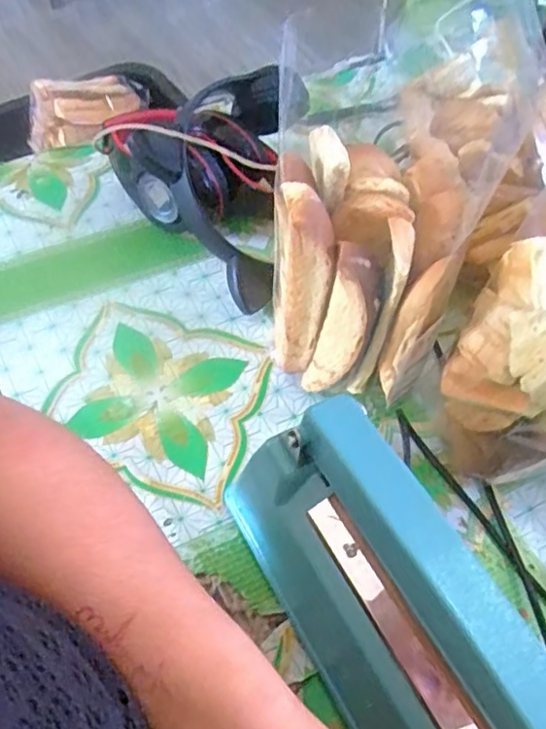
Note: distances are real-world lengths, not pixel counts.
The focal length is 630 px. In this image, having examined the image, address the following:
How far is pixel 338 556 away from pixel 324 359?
5.97 inches

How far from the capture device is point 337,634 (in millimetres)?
358

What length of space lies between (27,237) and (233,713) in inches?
17.53

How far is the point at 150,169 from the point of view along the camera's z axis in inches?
20.29

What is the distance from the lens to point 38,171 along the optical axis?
582mm

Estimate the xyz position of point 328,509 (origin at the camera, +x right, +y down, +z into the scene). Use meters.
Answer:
(0.031, 0.081, 0.351)

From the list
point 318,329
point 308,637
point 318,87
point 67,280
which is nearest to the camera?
point 308,637

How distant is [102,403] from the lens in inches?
17.99

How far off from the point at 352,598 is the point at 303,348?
181 millimetres

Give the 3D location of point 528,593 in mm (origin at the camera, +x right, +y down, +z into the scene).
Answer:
(169, 151, 423)

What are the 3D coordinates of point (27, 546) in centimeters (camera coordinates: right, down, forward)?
(-10.1, 7.5, 25.2)

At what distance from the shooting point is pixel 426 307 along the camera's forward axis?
0.406 m

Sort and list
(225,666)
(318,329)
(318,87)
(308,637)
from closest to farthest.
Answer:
(225,666) → (308,637) → (318,329) → (318,87)

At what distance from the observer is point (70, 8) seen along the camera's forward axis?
6.739 ft

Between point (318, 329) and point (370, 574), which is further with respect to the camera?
point (318, 329)

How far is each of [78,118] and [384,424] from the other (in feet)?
2.506

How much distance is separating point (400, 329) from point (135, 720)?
281 millimetres

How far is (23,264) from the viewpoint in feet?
1.733

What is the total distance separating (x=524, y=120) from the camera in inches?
19.45

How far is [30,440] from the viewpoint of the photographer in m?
0.273

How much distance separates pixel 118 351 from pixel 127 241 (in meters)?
0.121

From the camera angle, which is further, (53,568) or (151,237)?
(151,237)
